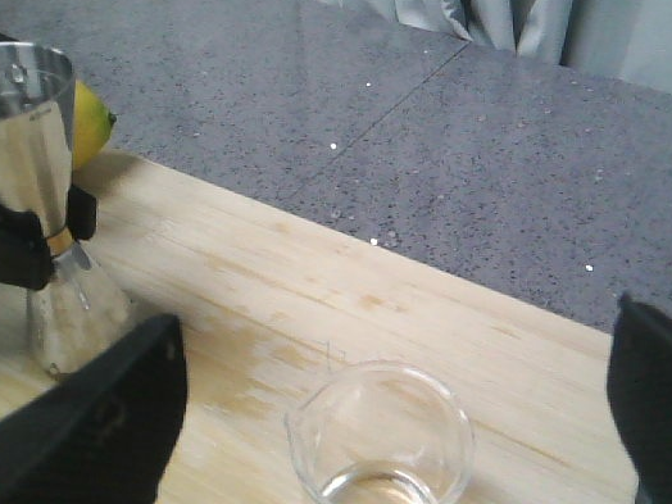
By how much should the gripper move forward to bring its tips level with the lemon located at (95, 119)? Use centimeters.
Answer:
22.3cm.
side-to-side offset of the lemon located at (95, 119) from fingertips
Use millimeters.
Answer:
157mm left.
